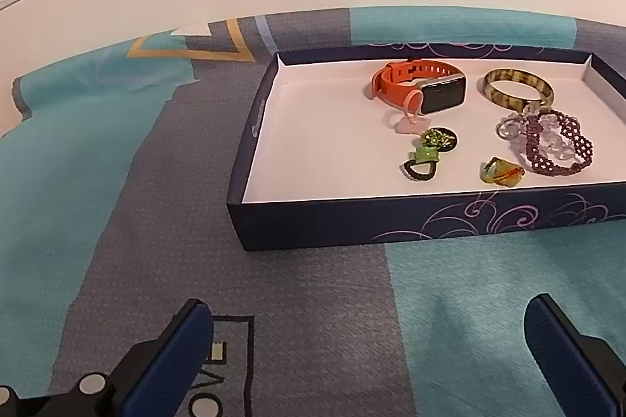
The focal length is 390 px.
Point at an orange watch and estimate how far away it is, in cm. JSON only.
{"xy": [421, 87], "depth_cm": 26.0}
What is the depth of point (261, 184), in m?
0.222
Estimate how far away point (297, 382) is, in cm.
13.7
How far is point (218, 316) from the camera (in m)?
0.159
